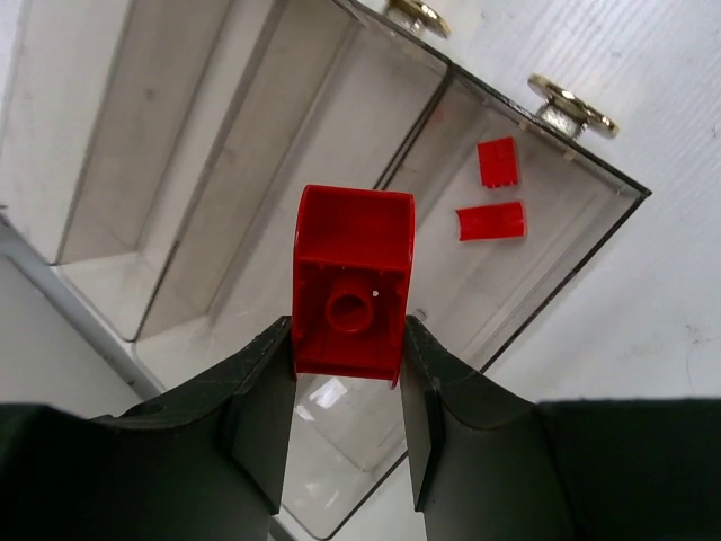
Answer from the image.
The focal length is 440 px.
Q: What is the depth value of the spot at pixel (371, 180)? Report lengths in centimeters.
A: 24 centimeters
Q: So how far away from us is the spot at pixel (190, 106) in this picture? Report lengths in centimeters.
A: 29 centimeters
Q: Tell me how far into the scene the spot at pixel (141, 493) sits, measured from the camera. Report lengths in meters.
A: 0.05 meters
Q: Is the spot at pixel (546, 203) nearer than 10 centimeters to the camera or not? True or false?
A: false
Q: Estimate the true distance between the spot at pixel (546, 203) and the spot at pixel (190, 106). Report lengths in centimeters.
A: 23 centimeters
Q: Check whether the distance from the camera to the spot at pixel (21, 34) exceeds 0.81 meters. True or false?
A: false
